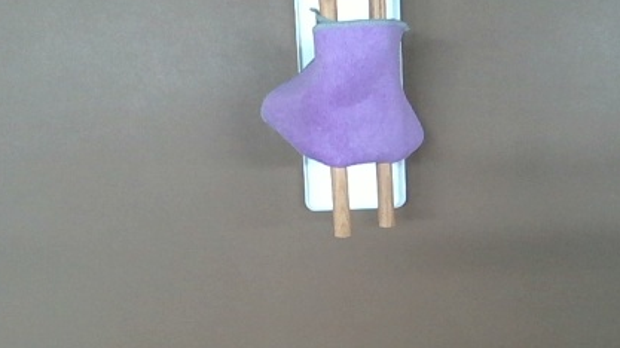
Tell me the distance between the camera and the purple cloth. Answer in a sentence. As far as I can tell, the purple cloth is 47.0cm from the camera.
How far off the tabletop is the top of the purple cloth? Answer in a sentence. Measured up from the tabletop, the highest point of the purple cloth is at 14.5cm.
